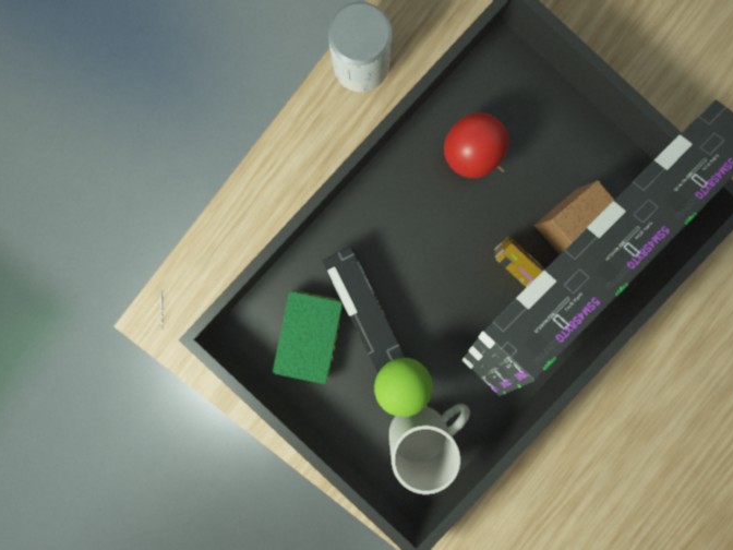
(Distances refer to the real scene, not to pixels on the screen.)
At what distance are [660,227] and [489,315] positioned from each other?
11.88 inches

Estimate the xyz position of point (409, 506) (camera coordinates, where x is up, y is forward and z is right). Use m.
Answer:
(-0.311, 0.787, 0.058)

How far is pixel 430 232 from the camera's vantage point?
784mm

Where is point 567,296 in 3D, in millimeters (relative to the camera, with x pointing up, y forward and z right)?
(-18, 504, 172)

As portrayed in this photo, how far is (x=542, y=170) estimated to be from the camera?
78.3cm

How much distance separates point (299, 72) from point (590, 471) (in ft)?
3.92

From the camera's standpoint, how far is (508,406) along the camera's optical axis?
785 mm

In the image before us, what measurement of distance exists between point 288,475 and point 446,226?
1.02 m

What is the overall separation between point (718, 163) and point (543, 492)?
47.8cm

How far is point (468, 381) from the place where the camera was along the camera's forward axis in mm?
785

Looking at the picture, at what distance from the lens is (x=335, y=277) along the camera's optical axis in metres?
0.74

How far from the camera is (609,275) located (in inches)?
19.92

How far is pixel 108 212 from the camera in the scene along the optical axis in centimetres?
154.7

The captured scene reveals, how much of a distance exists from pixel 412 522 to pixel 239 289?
0.39 m

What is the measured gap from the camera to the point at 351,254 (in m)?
0.74

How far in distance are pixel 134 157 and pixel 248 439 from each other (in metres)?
0.80

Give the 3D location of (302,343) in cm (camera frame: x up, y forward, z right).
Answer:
(-8.8, 75.2, -8.2)

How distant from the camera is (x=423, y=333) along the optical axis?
2.576 ft
